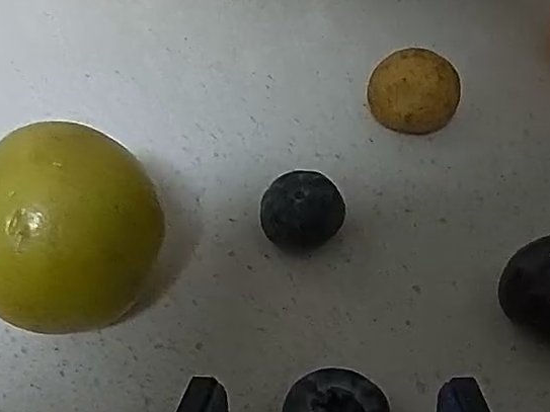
<question>depth from camera for the green-yellow fruit near x=65, y=234
Give it in cm. A rough figure will do.</question>
<answer>12 cm</answer>
<question>Teleop here, how wide is the tan round fruit near x=414, y=92 so I can set the jaws (cm)? A rough figure will do.</question>
<answer>3 cm</answer>
<question>Distance from the green-yellow fruit near x=65, y=234 to the tan round fruit near x=414, y=92 (cm)? A rough figure will do.</question>
<answer>11 cm</answer>
